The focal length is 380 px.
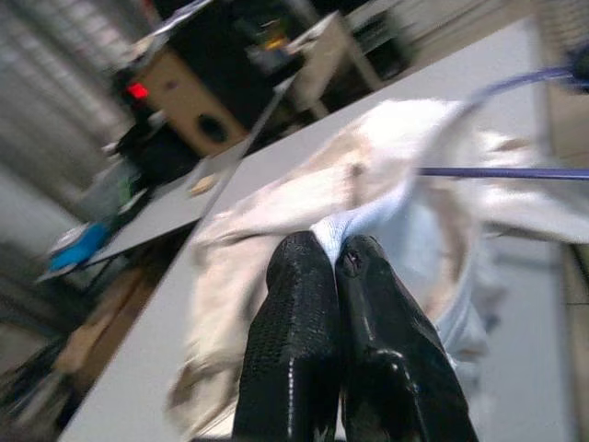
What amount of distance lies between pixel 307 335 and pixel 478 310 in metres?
0.27

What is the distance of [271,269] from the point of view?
0.276 feet

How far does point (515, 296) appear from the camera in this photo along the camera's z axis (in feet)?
0.91

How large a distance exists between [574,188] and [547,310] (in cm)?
11.4

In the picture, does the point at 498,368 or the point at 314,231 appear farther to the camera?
the point at 498,368

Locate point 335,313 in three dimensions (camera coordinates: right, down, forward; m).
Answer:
(0.007, 0.017, 0.067)

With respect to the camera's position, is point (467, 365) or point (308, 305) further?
point (467, 365)

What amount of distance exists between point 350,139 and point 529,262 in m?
0.31

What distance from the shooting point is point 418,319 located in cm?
6.4

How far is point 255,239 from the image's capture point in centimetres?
43.7

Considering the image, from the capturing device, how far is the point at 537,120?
1.337ft

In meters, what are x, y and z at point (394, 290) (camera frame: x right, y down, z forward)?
(0.018, 0.013, 0.069)

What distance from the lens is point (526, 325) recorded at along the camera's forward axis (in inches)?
10.22

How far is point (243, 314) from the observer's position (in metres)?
0.39

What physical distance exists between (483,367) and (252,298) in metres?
0.23

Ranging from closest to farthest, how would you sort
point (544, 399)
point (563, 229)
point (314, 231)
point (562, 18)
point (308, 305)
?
point (308, 305), point (314, 231), point (544, 399), point (563, 229), point (562, 18)

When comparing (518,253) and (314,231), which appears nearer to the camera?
(314,231)

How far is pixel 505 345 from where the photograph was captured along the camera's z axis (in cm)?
25.8

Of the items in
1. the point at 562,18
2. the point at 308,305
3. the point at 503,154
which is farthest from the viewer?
the point at 562,18

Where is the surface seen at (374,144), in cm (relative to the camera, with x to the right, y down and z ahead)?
(10.4, -10.2, 50.3)

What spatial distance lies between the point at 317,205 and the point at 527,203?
20.9cm

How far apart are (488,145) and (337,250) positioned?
39.3 cm

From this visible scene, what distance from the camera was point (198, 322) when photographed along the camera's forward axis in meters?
0.40
